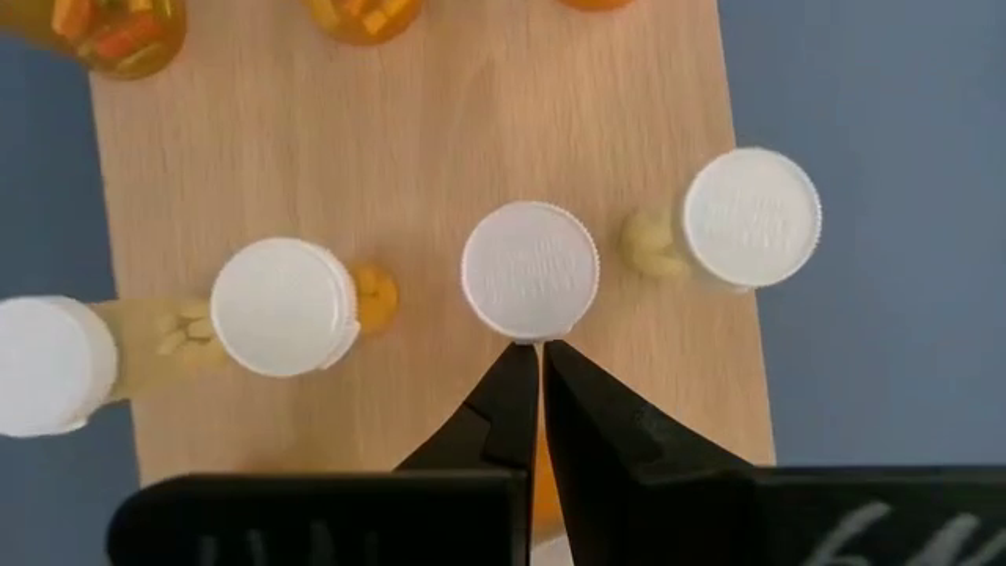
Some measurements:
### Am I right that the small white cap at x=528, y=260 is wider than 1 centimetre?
Yes.

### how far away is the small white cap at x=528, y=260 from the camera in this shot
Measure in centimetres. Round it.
Approx. 10 centimetres.

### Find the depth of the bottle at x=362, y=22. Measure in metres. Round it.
Approx. 0.15 metres.

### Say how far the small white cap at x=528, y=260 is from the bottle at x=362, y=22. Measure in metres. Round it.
Approx. 0.10 metres.

